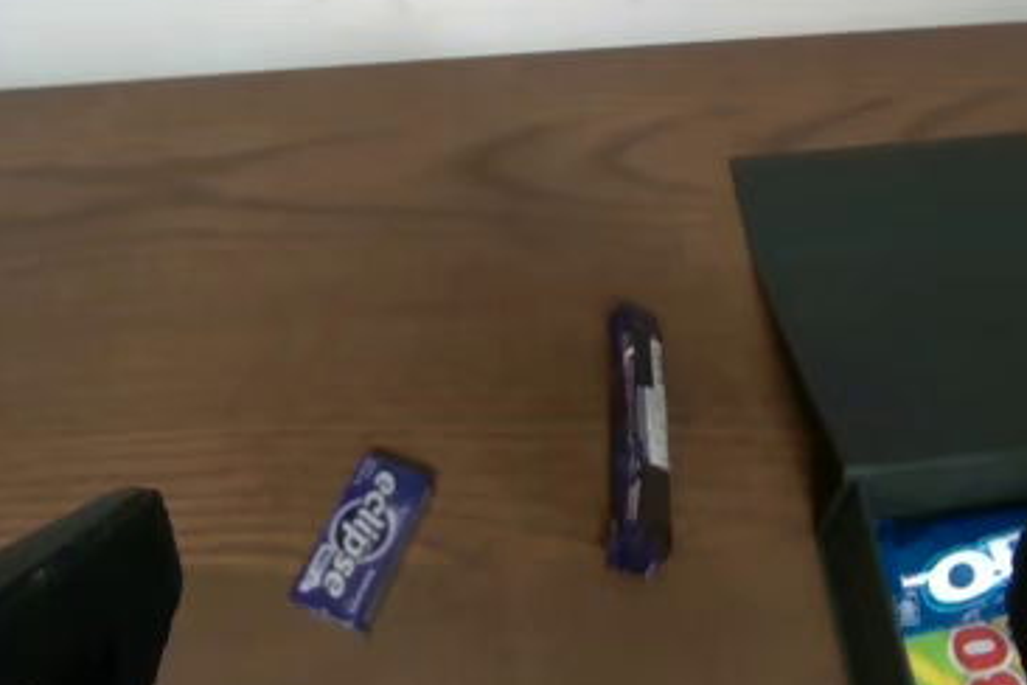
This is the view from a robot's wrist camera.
> Is the breadth of the small blue Eclipse gum packet at pixel (x=383, y=509) smaller than 84 millimeters? Return a boolean.
True
> longest dimension the small blue Eclipse gum packet at pixel (x=383, y=509)
In mm, please. Leave out the unit.
79
